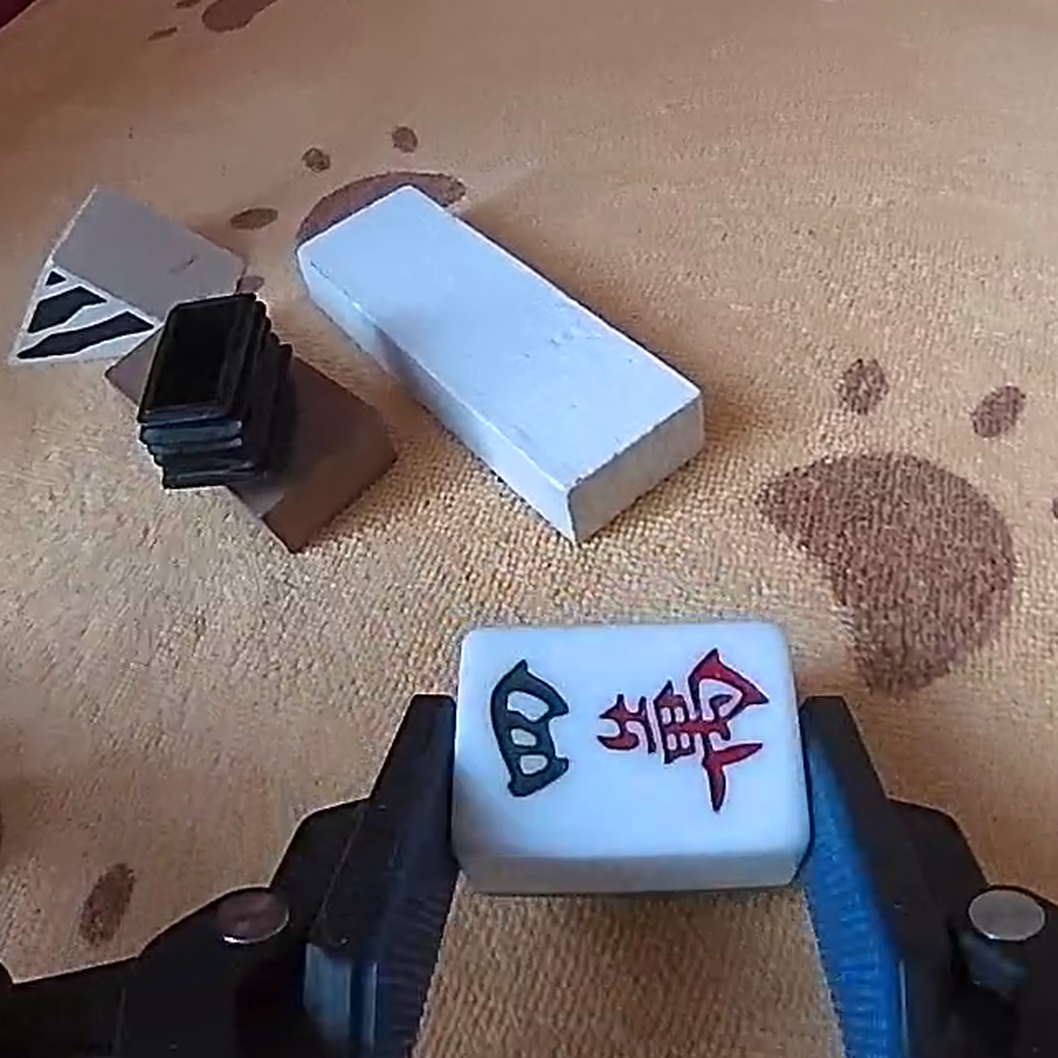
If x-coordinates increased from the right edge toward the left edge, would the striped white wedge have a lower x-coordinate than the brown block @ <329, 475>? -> No.
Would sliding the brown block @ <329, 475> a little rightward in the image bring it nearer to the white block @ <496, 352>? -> Yes.
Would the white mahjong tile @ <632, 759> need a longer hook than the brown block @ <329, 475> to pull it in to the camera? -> No.
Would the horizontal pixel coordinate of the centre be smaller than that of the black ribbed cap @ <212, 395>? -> No.
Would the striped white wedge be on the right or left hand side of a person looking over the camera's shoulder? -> Left.
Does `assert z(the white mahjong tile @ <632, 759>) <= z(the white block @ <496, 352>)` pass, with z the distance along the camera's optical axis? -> Yes.
